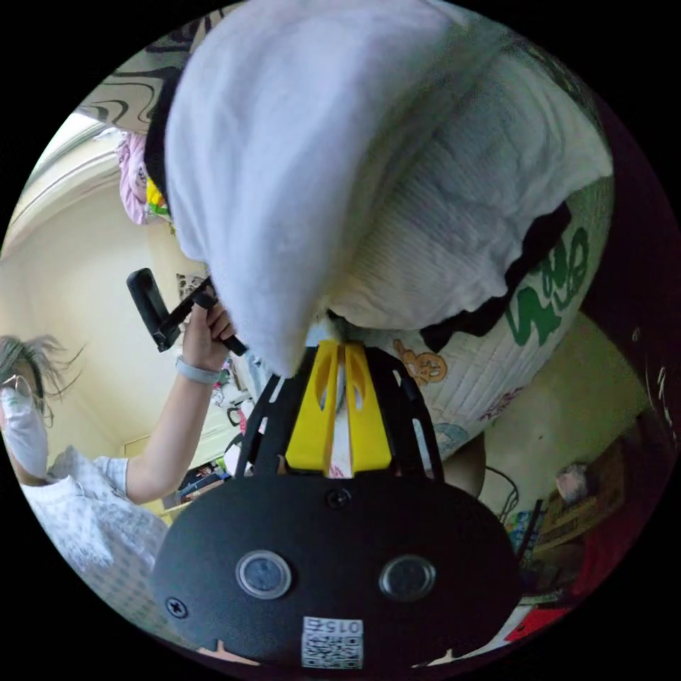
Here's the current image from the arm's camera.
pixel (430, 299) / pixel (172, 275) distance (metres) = 2.347
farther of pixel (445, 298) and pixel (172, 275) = pixel (172, 275)
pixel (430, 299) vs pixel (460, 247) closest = pixel (460, 247)
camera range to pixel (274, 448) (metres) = 0.062
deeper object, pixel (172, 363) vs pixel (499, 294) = pixel (172, 363)
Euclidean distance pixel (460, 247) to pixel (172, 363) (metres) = 3.017
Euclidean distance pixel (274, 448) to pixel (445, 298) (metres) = 0.095
